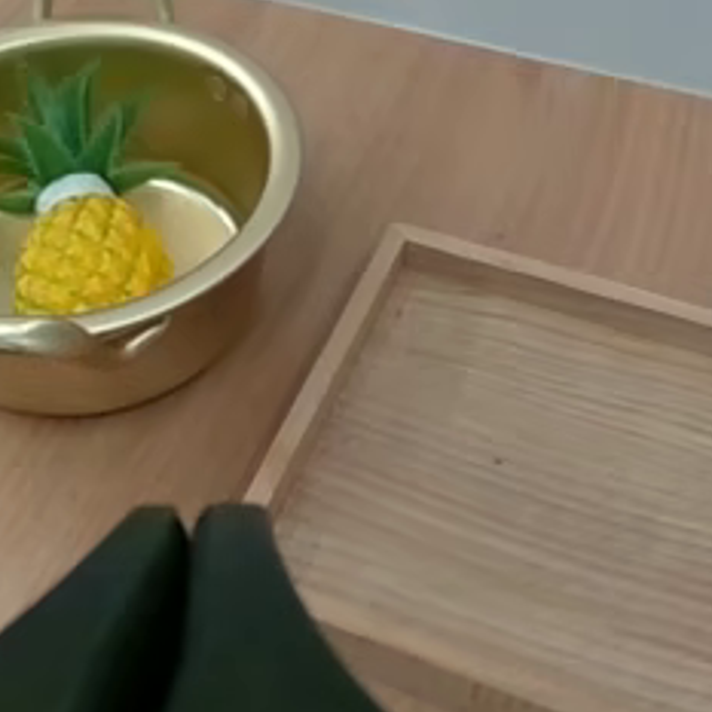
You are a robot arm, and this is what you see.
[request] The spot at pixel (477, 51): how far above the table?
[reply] Its height is 0.000 meters.
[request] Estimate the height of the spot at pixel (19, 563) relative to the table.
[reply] It's 0.000 meters up.
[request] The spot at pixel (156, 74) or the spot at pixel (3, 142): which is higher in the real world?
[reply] It's the spot at pixel (156, 74).
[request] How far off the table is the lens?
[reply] The camera is at 0.347 meters.
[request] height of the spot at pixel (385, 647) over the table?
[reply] It's 0.021 meters up.
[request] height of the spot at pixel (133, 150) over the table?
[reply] It's 0.024 meters up.
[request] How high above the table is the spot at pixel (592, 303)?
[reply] It's 0.019 meters up.
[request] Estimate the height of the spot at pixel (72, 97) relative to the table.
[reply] Its height is 0.051 meters.
